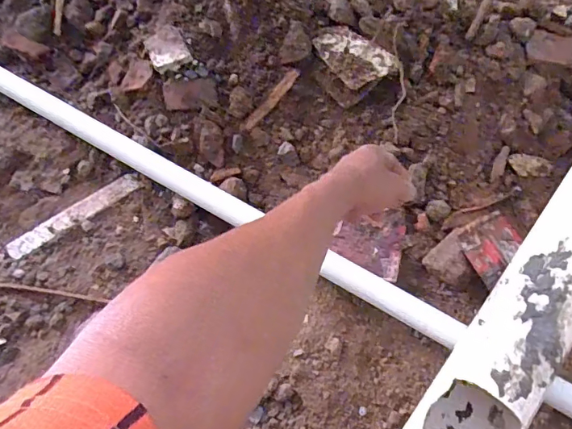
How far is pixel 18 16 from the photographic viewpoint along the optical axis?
75.1 centimetres

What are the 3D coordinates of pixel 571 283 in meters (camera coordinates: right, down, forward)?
(0.270, 0.065, 0.435)

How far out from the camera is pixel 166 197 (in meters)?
0.640

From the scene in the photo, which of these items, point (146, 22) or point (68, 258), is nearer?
point (68, 258)

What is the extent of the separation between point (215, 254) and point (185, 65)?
47.4 centimetres

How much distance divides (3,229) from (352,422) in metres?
0.505

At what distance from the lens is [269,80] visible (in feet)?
2.119

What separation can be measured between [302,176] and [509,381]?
1.111ft

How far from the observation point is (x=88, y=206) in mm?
648

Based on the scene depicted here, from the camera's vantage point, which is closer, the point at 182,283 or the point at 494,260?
the point at 182,283

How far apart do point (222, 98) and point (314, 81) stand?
128 mm

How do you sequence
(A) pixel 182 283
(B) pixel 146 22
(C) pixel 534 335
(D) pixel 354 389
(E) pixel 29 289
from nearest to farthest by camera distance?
1. (A) pixel 182 283
2. (C) pixel 534 335
3. (D) pixel 354 389
4. (E) pixel 29 289
5. (B) pixel 146 22

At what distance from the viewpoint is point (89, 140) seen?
664 millimetres

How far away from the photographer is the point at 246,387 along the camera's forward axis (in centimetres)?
20.6

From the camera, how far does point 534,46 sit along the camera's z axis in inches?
24.63

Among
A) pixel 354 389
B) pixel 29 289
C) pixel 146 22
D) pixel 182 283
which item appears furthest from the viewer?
pixel 146 22

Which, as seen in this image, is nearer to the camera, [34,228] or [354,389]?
[354,389]

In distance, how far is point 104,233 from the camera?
640 mm

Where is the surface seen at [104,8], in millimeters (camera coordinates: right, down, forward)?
(-268, -306, 721)

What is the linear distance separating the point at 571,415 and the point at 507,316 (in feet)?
0.543

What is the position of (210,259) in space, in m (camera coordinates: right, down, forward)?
(-0.038, 0.022, 0.239)

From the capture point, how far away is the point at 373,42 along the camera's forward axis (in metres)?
0.618
